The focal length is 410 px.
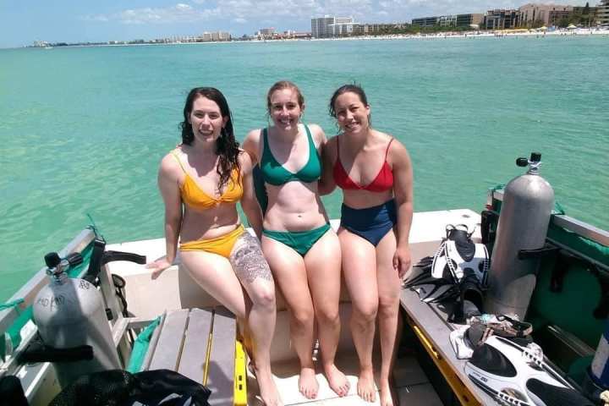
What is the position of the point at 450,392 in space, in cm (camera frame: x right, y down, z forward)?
(81, 106, 228)

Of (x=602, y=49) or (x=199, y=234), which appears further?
(x=602, y=49)

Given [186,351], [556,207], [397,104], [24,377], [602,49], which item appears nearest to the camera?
[24,377]

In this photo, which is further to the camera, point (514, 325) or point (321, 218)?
point (321, 218)

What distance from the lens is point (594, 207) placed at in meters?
7.20

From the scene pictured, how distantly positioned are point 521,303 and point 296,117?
1615 mm

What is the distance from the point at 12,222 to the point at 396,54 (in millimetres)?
42677

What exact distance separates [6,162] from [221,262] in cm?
1070

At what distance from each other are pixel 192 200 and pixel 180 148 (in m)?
0.33

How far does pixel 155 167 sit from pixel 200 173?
811 centimetres

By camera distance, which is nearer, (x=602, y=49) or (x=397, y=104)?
(x=397, y=104)

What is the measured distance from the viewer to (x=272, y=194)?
2.44 metres

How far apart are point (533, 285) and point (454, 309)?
44 centimetres

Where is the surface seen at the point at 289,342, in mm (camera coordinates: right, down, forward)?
(-94, 881, 2584)

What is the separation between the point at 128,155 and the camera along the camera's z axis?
10562mm

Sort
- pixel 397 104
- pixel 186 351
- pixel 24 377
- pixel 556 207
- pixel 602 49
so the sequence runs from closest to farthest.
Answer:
pixel 24 377 → pixel 186 351 → pixel 556 207 → pixel 397 104 → pixel 602 49

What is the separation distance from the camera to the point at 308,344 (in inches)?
91.0

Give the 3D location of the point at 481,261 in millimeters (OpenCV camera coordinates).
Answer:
(1057, 351, 2434)

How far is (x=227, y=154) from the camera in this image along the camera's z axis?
2352 mm

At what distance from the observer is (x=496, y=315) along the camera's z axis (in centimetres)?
220

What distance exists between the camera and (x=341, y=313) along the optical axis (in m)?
2.60

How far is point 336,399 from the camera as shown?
2.33 metres

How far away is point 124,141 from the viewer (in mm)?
11703
